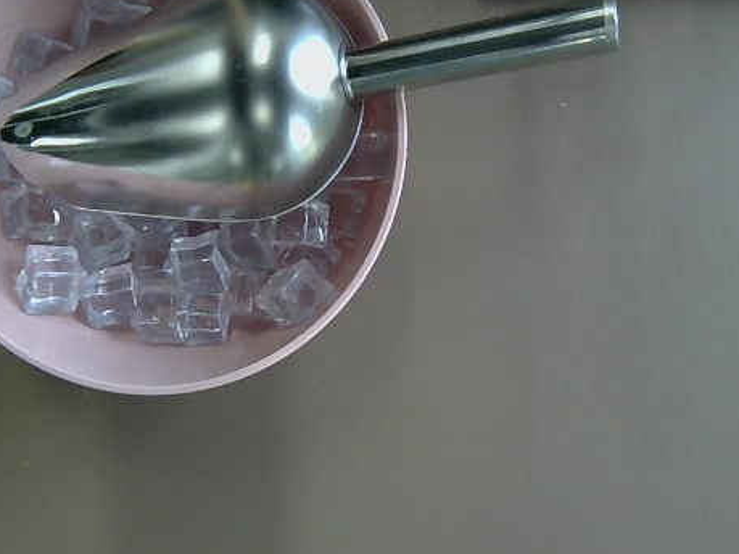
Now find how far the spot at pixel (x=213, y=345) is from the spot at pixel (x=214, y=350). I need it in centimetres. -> 0.5 cm
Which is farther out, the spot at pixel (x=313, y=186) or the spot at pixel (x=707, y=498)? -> the spot at pixel (x=707, y=498)
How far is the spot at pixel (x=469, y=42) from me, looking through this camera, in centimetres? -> 26.3 cm
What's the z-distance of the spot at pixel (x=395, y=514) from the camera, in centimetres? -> 38.0 cm
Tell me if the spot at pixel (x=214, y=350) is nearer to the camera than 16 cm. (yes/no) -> no
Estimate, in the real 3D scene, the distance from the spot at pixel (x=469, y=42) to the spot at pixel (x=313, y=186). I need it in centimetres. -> 7.9 cm
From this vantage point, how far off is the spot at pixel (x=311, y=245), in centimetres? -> 32.5 cm
